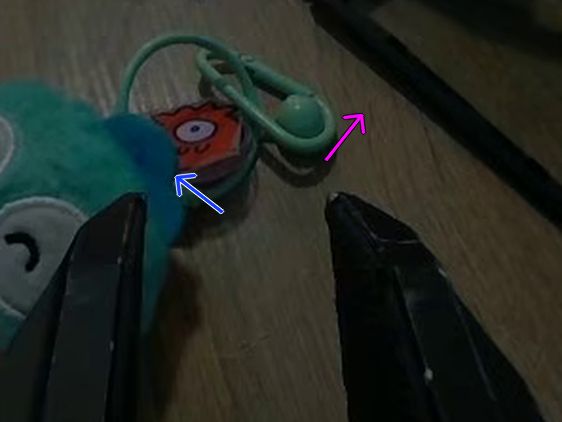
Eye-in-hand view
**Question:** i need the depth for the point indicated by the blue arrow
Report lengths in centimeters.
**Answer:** 17.7

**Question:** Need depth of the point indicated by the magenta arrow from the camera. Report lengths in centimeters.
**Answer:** 20.5

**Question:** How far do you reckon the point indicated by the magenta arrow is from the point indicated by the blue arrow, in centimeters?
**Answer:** 5.6

